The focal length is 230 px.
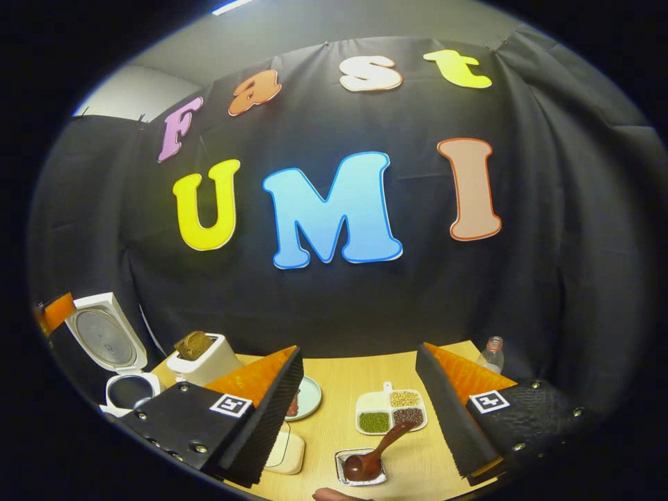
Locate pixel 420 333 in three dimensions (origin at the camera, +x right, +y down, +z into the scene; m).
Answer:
(0.231, 0.258, 0.534)

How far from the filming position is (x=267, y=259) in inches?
22.80

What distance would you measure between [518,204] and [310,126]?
2.002ft

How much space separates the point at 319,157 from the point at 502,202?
1.600 feet

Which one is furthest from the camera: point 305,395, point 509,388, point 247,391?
point 305,395

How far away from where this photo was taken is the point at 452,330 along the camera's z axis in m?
0.519

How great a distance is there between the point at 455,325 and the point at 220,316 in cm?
72.0

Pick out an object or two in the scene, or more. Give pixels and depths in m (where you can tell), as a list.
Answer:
- rice dish (289, 450)
- brown wooden spoon (383, 444)
- open cooker (119, 369)
- metal chopstick holder (380, 480)
- bottle (491, 355): 0.277 m

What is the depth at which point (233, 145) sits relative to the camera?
57.0cm

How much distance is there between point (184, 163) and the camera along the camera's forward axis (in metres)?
0.606

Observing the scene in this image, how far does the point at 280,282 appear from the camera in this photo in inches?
22.83

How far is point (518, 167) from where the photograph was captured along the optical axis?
1.334ft

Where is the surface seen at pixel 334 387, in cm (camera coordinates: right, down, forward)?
(-0.9, 39.9, 47.5)

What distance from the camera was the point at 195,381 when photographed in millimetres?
374

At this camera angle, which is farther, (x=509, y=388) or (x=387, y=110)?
(x=387, y=110)

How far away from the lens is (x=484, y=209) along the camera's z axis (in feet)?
1.453

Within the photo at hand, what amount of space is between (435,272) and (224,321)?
2.158 feet

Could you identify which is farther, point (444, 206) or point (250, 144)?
point (250, 144)
